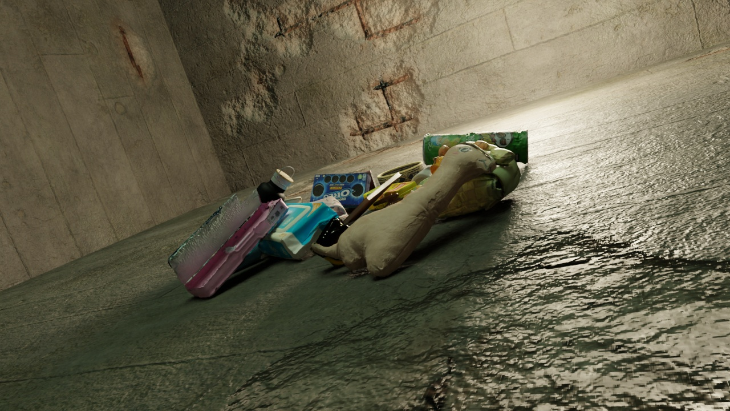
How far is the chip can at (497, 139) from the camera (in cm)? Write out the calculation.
Opposite edges: (422, 148), (528, 146)
Actual size across the line of sight ≈ 22.9 cm
Size in the image = √((528 − 422)² + (148 − 146)²) = 106 px
Focal length ≈ 520 px
Distance from the camera = focal length × actual size ÷ size in the image = 520 × 22.9 ÷ 106 = 112.3 cm
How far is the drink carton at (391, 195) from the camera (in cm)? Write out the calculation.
Opposite edges: (366, 197), (416, 182)
Actual size across the line of sight ≈ 11.4 cm
Size in the image = √((416 − 366)² + (197 − 182)²) = 52 px
Distance from the camera = focal length × actual size ÷ size in the image = 520 × 11.4 ÷ 52 = 114.0 cm
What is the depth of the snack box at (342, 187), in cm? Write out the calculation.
Opposite edges: (311, 191), (375, 187)
Actual size across the line of sight ≈ 15.4 cm
Size in the image = √((375 − 311)² + (191 − 187)²) = 64 px
Distance from the camera = focal length × actual size ÷ size in the image = 520 × 15.4 ÷ 64 = 125.1 cm
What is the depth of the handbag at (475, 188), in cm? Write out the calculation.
Opposite edges: (414, 178), (520, 178)
Actual size across the line of sight ≈ 17.4 cm
Size in the image = 520 − 414 = 106 px
Distance from the camera = focal length × actual size ÷ size in the image = 520 × 17.4 ÷ 106 = 85.4 cm
